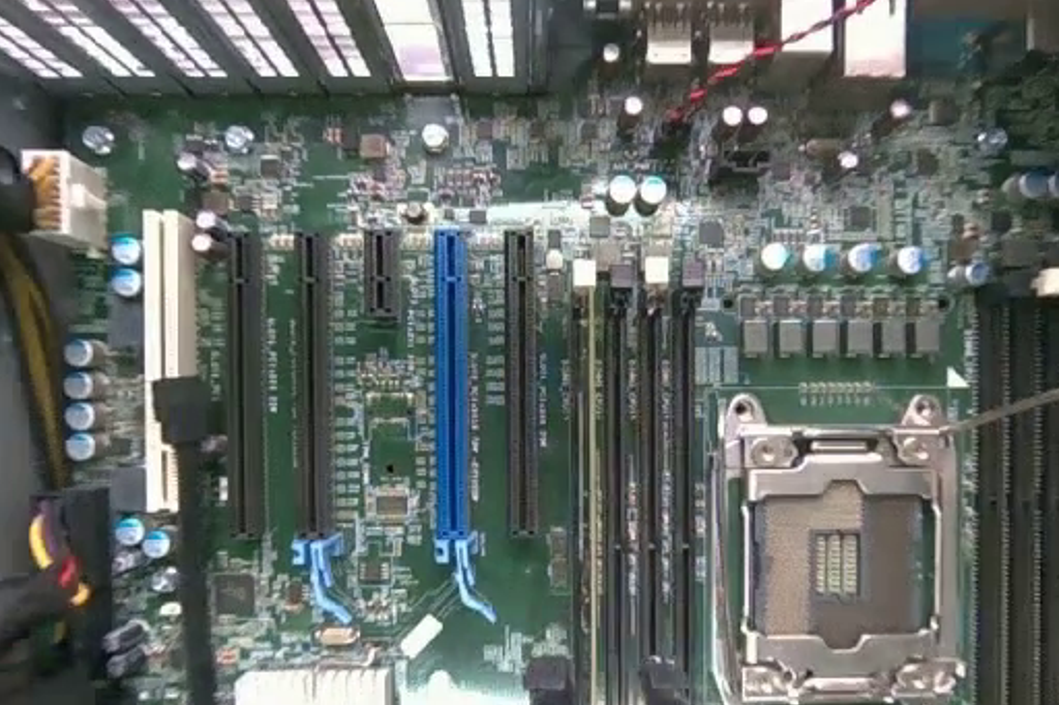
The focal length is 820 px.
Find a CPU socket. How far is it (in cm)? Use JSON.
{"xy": [836, 519], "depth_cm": 24.7}
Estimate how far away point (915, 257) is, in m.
0.242
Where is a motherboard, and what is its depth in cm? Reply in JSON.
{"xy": [592, 375], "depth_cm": 24.4}
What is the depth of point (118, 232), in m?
0.243
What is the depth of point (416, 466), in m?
0.247
